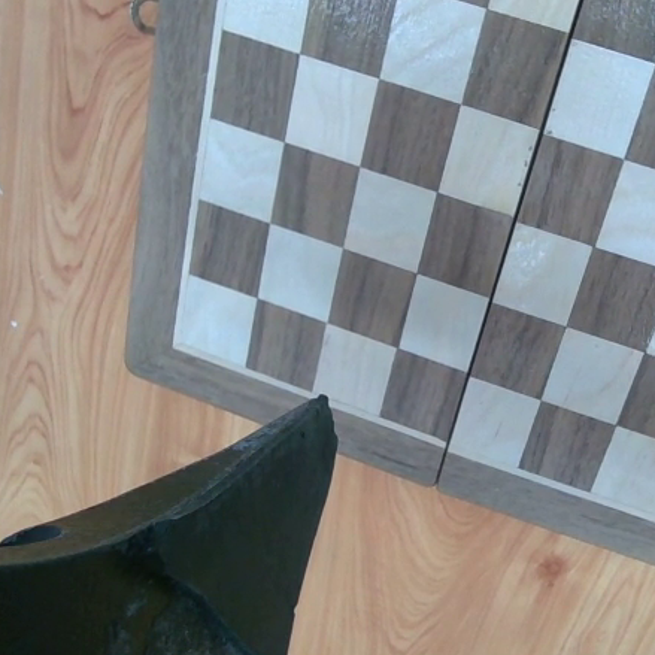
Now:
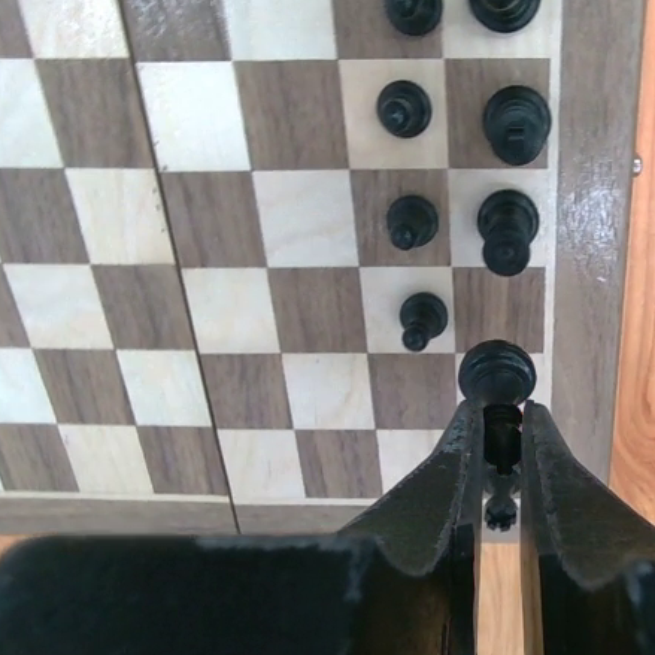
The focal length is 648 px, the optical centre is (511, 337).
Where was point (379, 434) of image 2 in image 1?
[617, 431]
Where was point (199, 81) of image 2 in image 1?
[618, 70]
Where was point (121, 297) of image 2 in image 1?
[449, 230]
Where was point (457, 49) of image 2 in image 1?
out of view
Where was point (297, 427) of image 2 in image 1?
[545, 399]
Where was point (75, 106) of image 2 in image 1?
[499, 57]
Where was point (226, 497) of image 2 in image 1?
[443, 442]
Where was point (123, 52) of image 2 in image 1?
[565, 27]
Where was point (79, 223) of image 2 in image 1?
[448, 154]
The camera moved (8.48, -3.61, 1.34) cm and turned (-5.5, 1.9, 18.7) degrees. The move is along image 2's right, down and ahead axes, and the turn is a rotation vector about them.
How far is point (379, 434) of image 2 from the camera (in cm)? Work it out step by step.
Same point in image 1: (617, 431)
Lens distortion: small
With the camera's turn undone = (617, 431) rotated by (5.5, -1.9, -18.7) degrees = (609, 334)
Disparity in x = 609 − 379 = 230 px
Pixels from centre = 609 − 511 = 98 px
Depth = (focal length × move right − pixels from centre × move ahead) / disparity = (648 × 8.48 − 98 × 1.34) / 230 = (5495.04 − 131.32) / 230 = 5363.72 / 230 = 23.3 cm
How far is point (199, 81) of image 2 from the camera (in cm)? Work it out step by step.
Same point in image 1: (618, 70)
Lens distortion: small
With the camera's turn undone = (618, 70) rotated by (5.5, -1.9, -18.7) degrees = (495, -22)
Disparity in x = 495 − 199 = 296 px
Pixels from centre = 495 − 511 = -16 px
Depth = (focal length × move right − pixels from centre × move ahead) / disparity = (648 × 8.48 − (-16) × 1.34) / 296 = (5495.04 − (-21.44)) / 296 = 5516.48 / 296 = 18.6 cm
